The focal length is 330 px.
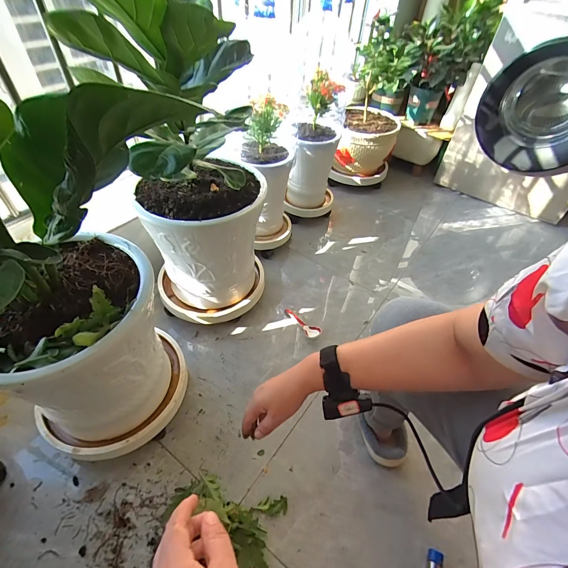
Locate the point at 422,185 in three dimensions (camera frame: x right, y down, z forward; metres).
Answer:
(0.693, -0.492, 1.629)

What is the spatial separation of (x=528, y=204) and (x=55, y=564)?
75.97 inches

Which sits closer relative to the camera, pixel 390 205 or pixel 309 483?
pixel 309 483

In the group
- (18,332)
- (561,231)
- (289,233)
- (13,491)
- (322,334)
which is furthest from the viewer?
(561,231)

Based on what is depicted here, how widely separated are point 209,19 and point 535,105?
5.059 feet

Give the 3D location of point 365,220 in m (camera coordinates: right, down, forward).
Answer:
(0.393, -0.307, 1.570)

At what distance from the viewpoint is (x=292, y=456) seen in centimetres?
79.9

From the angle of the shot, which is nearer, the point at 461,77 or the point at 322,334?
the point at 322,334

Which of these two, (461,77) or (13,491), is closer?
(13,491)

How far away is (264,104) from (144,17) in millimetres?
477

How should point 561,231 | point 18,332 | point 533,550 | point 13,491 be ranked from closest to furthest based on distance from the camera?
point 533,550
point 18,332
point 13,491
point 561,231

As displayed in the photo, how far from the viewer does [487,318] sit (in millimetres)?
329

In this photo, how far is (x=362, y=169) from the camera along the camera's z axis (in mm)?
1500

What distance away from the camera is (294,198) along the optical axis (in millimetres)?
1356

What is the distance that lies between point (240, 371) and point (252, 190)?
50.5 centimetres

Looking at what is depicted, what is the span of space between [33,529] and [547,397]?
3.043 feet

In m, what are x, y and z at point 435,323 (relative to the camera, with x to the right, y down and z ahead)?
(0.192, 0.050, 0.413)

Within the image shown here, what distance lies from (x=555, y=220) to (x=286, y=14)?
1502 mm

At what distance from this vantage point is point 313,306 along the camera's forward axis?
111.0cm

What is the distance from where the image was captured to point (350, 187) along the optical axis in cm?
155.6

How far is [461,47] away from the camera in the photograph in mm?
1229

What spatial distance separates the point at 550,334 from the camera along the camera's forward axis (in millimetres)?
244

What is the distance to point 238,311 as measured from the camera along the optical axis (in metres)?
1.01
